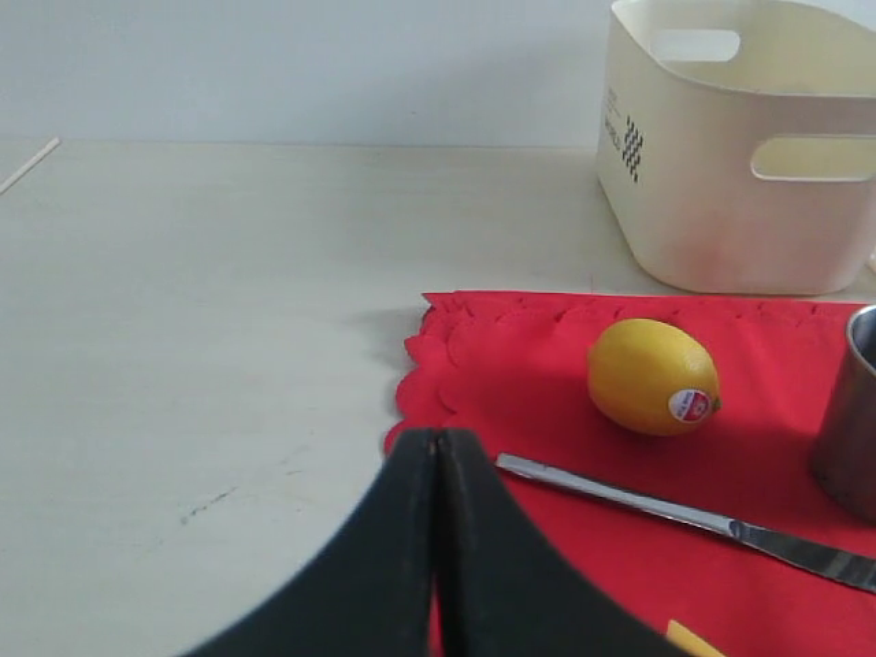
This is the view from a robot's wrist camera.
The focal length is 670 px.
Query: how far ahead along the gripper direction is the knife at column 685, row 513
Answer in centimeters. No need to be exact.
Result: 15
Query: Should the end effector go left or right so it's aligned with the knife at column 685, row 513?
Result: right
